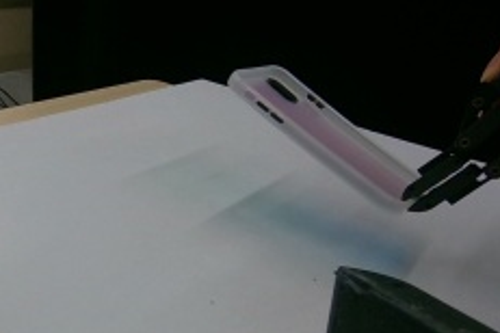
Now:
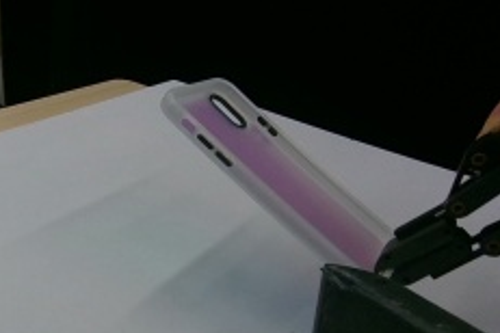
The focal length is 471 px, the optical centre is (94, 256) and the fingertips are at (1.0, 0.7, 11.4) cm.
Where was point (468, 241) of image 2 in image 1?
[476, 170]
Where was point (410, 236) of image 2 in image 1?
[429, 170]
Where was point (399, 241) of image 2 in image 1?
[421, 175]
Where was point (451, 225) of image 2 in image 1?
[461, 157]
